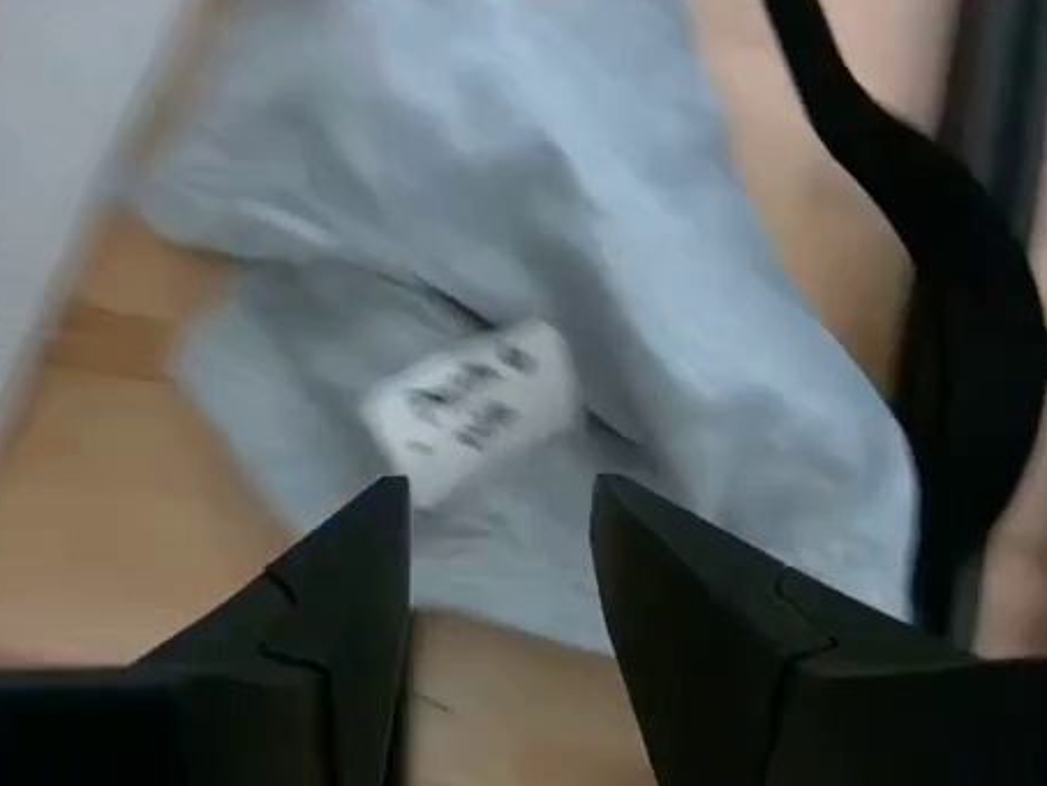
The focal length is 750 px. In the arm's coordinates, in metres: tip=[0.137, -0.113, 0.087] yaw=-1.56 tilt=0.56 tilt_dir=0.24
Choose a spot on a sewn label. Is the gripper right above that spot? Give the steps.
Sewn label: pixel (474, 403)
Going straight down, the gripper lands at: (535, 522)
Error right in the image ~ -0.014 m
Error up in the image ~ 0.028 m
Image right, in the arm's axes = (cos(yaw), sin(yaw)) = (cos(-1.56), sin(-1.56)) = (0.011, -1.000)
Image up, in the arm's axes = (-sin(yaw), cos(yaw)) = (1.000, 0.011)
Move = error right * image right + error up * image up = -0.014 * (0.011, -1.000) + 0.028 * (1.000, 0.011) = (0.028, 0.014) m
Target = tip + move = (0.137, -0.113) + (0.028, 0.014) = (0.165, -0.099) m
Distance to move = sqrt(0.028**2 + 0.014**2) = 0.031 m
Lined up (within 0.02 m)? 0.031 >= 0.02, so no
